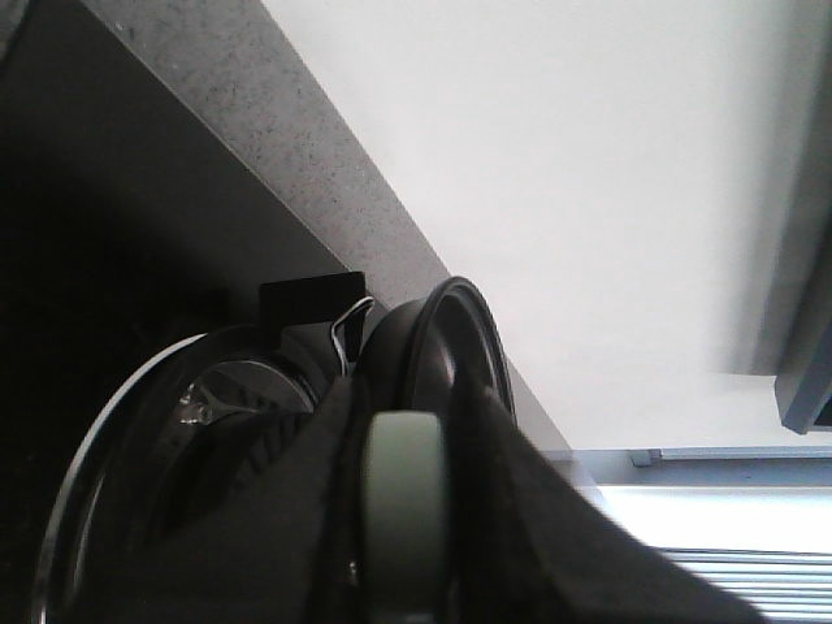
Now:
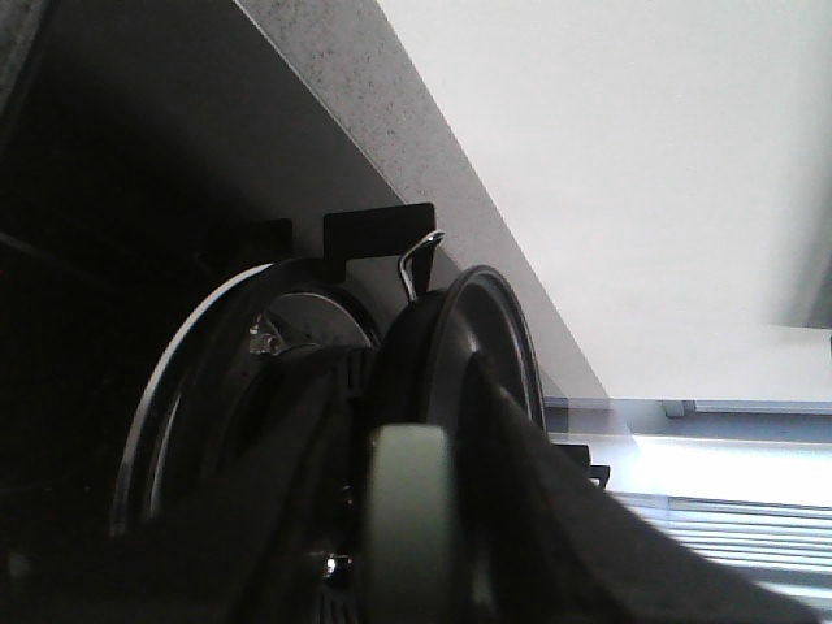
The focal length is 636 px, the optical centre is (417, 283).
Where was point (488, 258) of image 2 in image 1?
hidden
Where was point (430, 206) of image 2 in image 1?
[361, 274]
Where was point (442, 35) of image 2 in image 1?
[380, 110]
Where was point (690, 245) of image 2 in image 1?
[631, 298]
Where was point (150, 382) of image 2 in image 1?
[76, 456]
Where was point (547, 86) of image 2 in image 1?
[482, 155]
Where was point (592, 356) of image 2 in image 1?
[551, 408]
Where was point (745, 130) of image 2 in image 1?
[667, 192]
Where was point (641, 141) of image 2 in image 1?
[574, 203]
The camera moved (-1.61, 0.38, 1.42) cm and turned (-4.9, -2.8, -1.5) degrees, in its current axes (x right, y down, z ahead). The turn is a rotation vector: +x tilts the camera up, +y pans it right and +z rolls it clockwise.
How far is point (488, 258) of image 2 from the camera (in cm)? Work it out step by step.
Match in image 1: hidden, so can't triangulate
Depth by eye ~ 55.9 cm
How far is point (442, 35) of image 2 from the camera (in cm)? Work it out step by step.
Match in image 1: (380, 110)
Lens distortion: small
Corrected for the turn = (380, 110) rotated by (4.9, 2.8, 1.5) degrees = (416, 50)
Disparity in x = 416 - 442 = -26 px
Pixels from centre = 416 - 417 = -1 px
Depth = (focal length * move right - pixels from centre * move ahead) / disparity = (636 * (-1.61) - (-1) * 1.42) / (-26) = (-1023.96 - (-1.42)) / (-26) = -1022.54 / (-26) = 39.3 cm
